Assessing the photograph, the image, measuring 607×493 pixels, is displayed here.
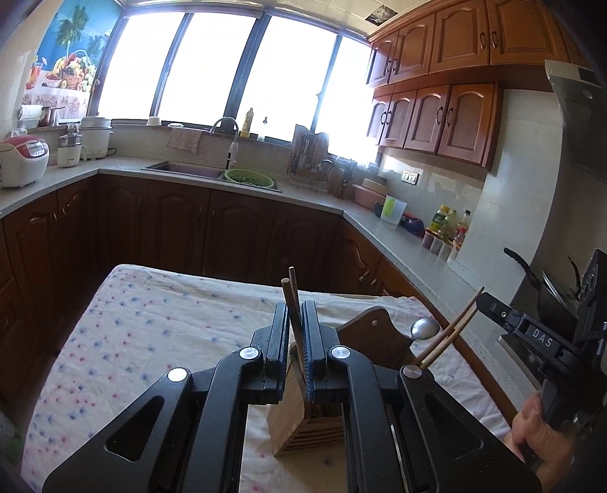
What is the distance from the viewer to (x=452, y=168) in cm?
101.2

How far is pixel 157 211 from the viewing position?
42.30 inches

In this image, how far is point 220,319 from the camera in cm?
37.2

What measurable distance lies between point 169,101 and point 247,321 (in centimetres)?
188.6

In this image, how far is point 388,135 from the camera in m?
1.328

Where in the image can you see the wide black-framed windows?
(235, 72)

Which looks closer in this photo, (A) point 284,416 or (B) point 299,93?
(A) point 284,416

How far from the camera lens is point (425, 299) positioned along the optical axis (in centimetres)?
59.7

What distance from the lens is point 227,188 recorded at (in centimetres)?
110.3

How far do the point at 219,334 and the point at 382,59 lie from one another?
6.217ft

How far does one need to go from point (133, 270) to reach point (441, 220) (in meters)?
1.341

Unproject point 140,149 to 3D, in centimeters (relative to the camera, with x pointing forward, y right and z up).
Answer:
(135.3, -111.5, 73.1)

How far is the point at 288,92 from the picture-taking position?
154.9cm

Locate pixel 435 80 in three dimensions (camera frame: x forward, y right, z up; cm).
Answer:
(79.7, 74.0, 87.1)

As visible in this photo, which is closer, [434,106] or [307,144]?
[434,106]

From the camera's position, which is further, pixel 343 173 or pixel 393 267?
pixel 343 173

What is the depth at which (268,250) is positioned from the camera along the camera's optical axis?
1.281 meters

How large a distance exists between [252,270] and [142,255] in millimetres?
661
